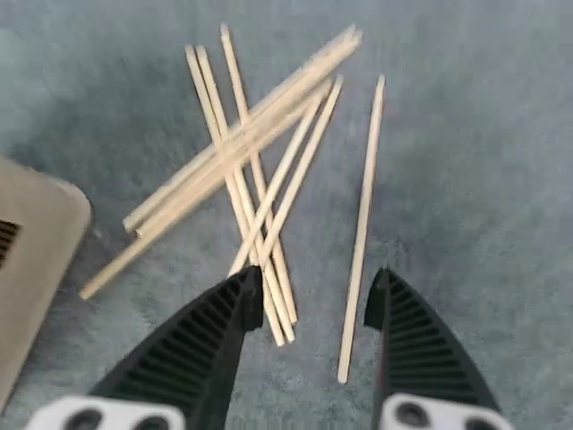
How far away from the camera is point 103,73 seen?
0.256m

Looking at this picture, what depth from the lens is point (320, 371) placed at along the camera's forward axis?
23.5 centimetres

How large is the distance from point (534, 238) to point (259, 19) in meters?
0.224

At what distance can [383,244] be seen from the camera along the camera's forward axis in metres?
0.248

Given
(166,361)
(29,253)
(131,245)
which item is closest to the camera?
(166,361)

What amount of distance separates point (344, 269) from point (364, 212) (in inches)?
1.46

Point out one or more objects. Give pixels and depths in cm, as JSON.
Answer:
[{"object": "single stick", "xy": [363, 224], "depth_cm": 24.9}]

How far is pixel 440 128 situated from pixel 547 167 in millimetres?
73

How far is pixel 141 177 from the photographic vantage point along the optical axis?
0.246m

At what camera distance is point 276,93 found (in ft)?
0.850

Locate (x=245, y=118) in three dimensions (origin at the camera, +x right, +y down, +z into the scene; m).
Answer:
(-0.023, -0.058, 0.255)

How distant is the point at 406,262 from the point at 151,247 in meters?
0.153

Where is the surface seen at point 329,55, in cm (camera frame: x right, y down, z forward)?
(3.1, -10.2, 26.5)

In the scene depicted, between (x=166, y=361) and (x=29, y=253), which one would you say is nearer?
(x=166, y=361)

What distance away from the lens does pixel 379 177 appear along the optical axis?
0.833ft

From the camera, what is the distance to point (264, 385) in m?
0.233

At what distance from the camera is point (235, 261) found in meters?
0.240

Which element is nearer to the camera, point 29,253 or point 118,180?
point 29,253
